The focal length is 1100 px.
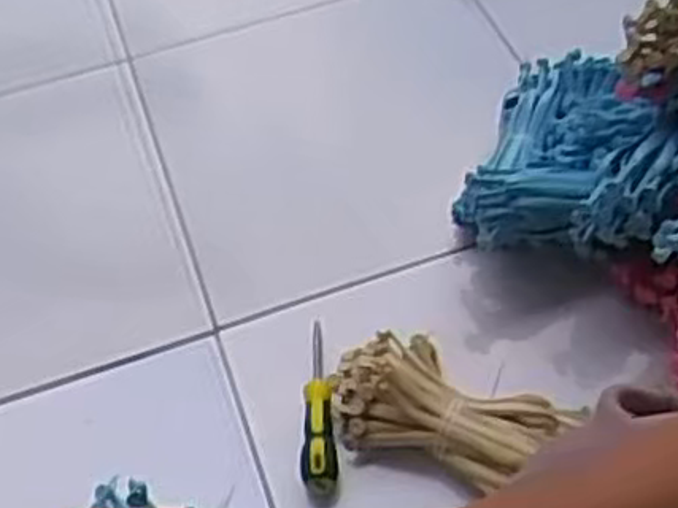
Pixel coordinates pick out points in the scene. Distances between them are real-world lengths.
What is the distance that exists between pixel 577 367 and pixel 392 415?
27.6 cm

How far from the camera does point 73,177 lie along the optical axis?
1311 millimetres

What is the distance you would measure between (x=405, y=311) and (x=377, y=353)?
0.138m

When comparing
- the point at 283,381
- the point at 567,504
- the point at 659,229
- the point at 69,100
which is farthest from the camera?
the point at 69,100

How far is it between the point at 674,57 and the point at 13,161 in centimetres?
77.4

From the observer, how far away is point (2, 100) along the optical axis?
1202mm

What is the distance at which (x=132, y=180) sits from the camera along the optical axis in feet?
4.361

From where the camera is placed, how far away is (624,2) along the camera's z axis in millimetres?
1360

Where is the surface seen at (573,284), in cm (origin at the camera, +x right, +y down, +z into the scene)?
(20.1, 2.6, 94.6)

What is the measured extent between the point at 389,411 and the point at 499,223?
180 mm

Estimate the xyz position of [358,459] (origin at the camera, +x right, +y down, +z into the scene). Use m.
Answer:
(0.015, 0.161, 0.883)

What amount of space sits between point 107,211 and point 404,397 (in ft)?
2.033

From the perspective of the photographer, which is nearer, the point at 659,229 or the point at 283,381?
the point at 659,229

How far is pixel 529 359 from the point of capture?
1061 millimetres

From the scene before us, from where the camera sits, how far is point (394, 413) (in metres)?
0.861

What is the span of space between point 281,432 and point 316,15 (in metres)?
0.483

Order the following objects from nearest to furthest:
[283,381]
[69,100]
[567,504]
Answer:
1. [567,504]
2. [283,381]
3. [69,100]

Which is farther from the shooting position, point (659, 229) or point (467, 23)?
point (467, 23)

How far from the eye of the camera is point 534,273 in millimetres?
955

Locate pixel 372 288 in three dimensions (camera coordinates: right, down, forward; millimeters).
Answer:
(30, 31, 1011)

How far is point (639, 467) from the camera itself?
0.358 metres

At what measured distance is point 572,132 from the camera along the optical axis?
3.126ft
